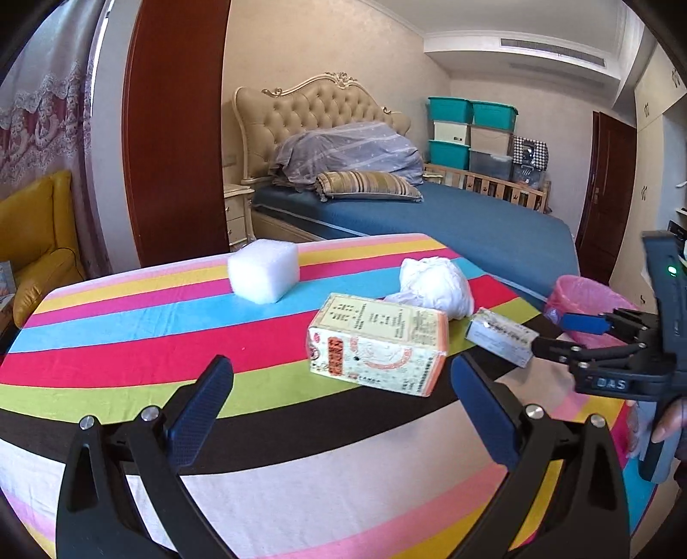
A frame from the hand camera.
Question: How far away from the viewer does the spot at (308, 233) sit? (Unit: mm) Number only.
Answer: 1410

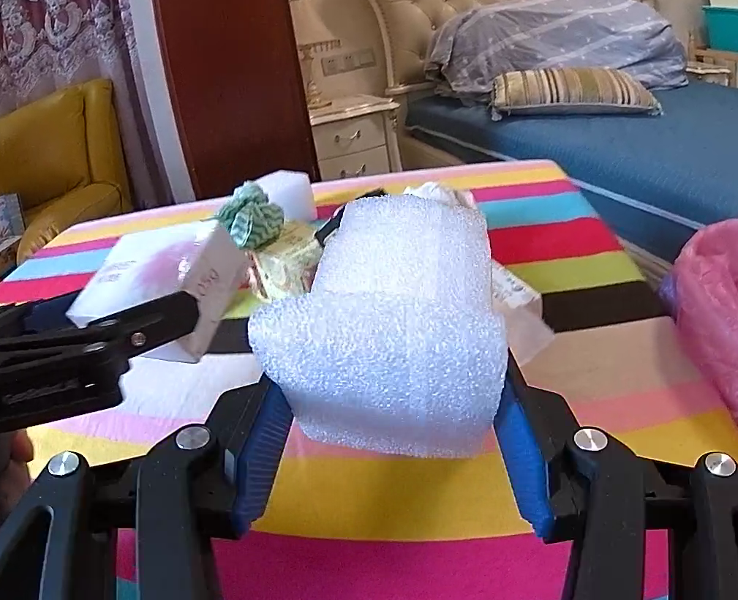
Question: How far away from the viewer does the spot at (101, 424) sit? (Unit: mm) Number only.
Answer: 261

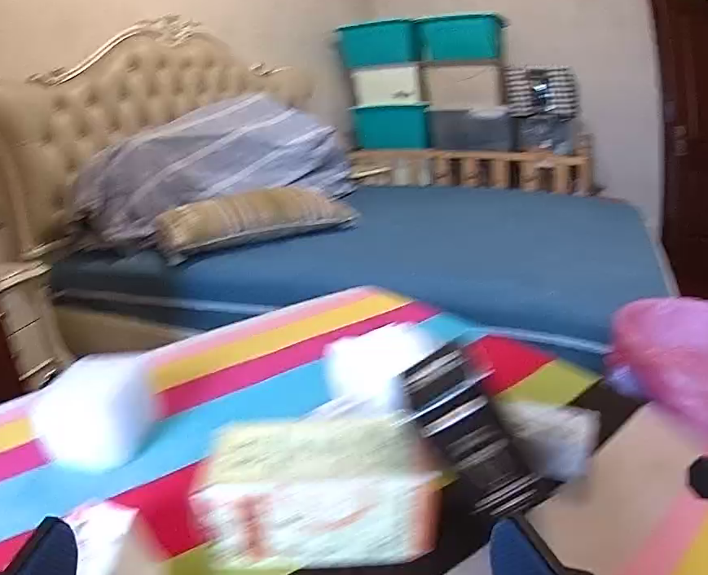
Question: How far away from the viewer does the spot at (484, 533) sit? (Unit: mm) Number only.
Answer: 217

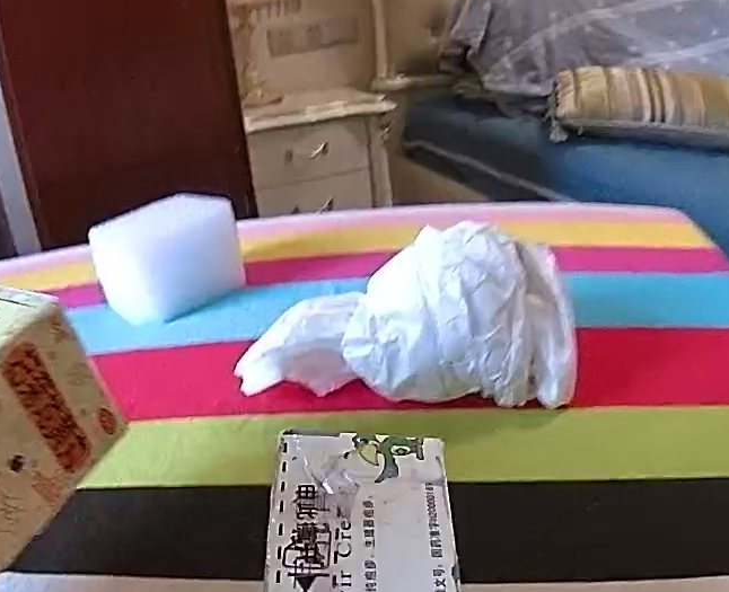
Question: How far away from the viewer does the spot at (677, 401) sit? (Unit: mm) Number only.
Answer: 253

